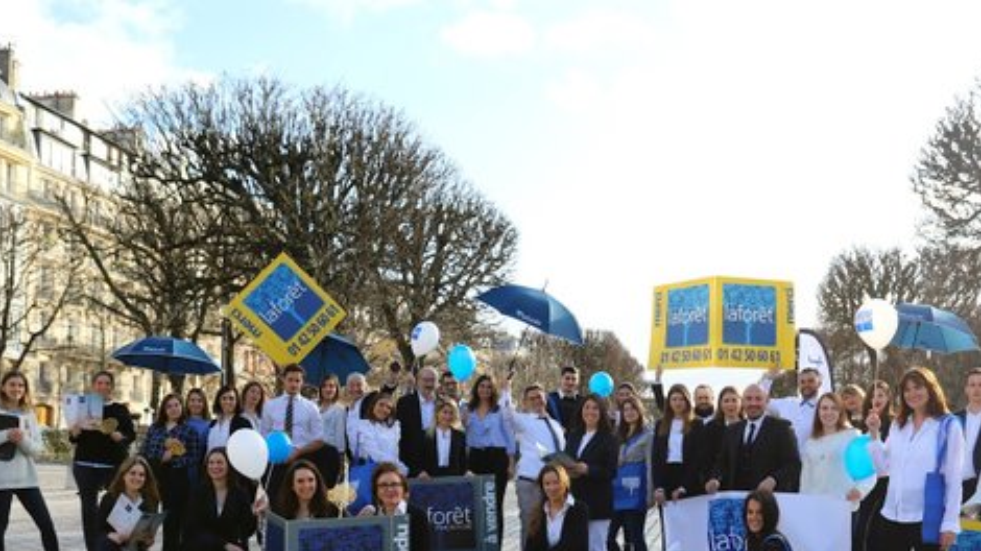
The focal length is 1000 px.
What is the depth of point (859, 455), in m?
7.516
